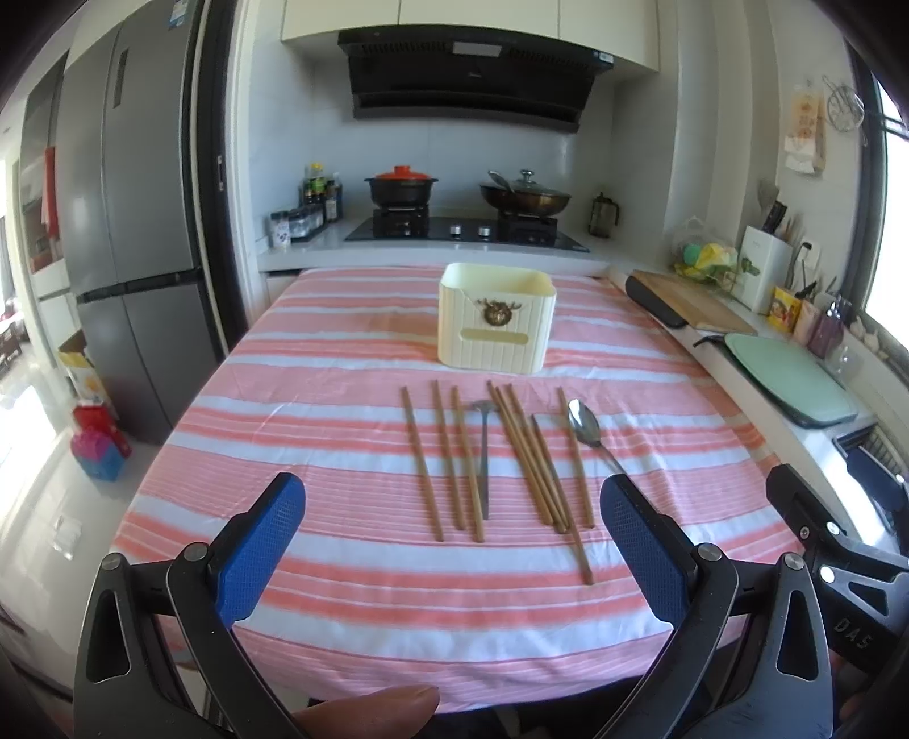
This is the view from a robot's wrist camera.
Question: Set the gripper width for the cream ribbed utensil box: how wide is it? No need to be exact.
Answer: 16 centimeters.

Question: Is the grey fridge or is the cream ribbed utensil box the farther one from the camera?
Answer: The grey fridge.

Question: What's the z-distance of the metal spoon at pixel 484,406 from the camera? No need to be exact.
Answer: 44 centimeters.

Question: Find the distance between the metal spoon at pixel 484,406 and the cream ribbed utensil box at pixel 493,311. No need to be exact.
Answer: 13 centimeters.

